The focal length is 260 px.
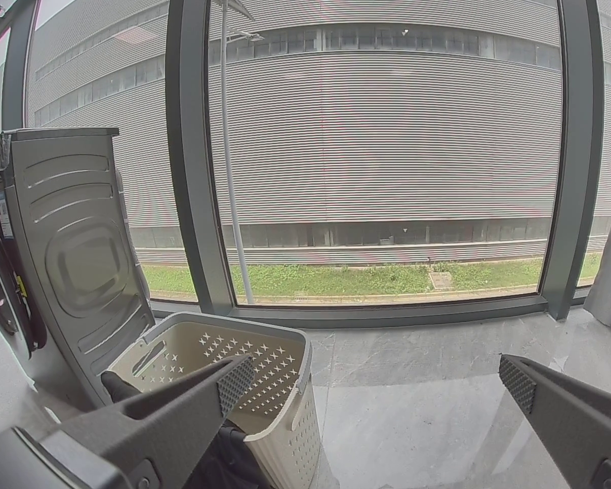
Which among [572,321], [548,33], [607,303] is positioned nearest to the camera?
[548,33]

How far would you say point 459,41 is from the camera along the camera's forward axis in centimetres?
66.4

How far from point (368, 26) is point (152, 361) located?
3.824 ft

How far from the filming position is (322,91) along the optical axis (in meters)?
0.839

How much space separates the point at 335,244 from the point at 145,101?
39.56 inches

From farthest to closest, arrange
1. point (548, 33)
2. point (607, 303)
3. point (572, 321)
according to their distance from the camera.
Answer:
1. point (572, 321)
2. point (607, 303)
3. point (548, 33)

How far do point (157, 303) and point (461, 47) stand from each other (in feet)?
5.752

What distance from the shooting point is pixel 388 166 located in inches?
34.98

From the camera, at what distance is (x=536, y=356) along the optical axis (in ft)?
2.208

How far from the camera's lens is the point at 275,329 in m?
0.557

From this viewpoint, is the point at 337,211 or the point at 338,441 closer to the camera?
the point at 338,441

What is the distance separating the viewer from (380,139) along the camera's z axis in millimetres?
860

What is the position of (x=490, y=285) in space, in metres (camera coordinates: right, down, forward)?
(0.807, 0.200, 0.973)

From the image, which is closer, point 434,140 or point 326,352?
point 434,140

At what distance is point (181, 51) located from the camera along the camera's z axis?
748 millimetres

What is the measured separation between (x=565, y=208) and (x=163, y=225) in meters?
1.725

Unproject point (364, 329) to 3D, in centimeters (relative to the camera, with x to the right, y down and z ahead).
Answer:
(23.4, 35.5, 105.1)

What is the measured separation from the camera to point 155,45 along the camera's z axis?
884 millimetres

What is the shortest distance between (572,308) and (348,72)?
1448 mm

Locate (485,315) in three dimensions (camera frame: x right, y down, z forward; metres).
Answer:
(0.752, 0.321, 0.937)

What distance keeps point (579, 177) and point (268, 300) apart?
4.582ft

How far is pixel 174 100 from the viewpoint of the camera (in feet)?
2.634
